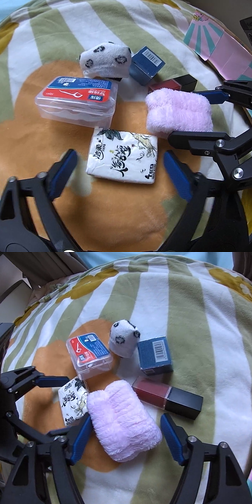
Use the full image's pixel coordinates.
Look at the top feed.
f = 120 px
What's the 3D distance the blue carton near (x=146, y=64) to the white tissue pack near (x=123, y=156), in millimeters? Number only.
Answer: 112
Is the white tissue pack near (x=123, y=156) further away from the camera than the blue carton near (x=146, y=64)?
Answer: No.
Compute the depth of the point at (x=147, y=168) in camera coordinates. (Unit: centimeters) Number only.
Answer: 10.1
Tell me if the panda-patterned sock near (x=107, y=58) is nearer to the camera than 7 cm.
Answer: No.
